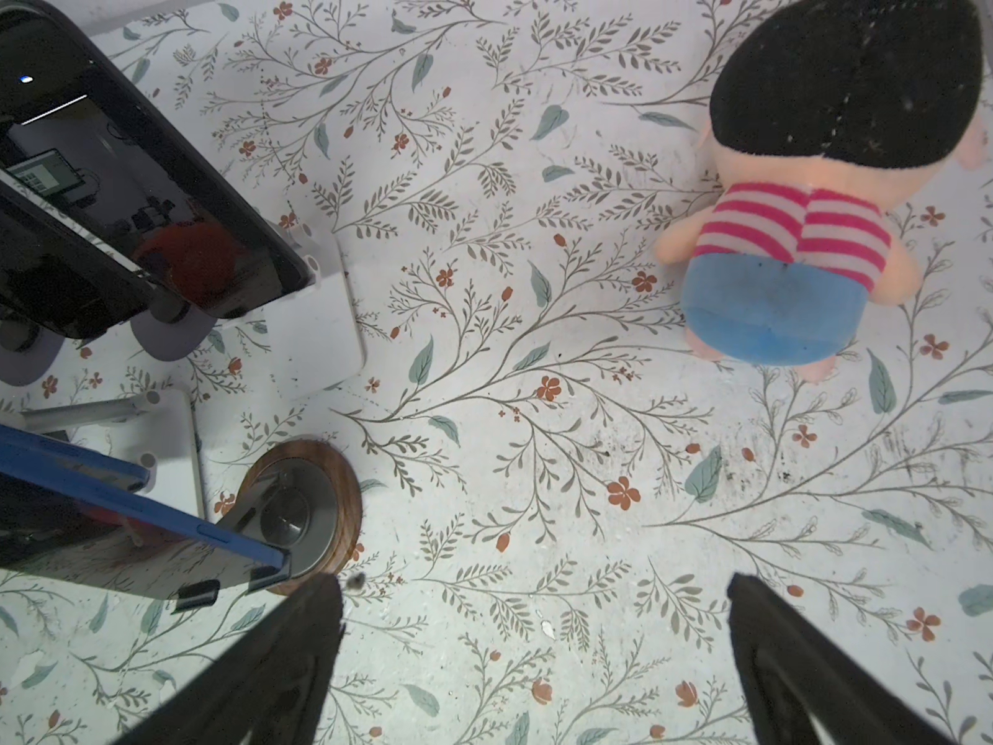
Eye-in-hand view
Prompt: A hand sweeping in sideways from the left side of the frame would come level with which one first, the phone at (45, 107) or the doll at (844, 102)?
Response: the phone

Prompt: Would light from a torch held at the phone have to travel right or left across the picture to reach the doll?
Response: right

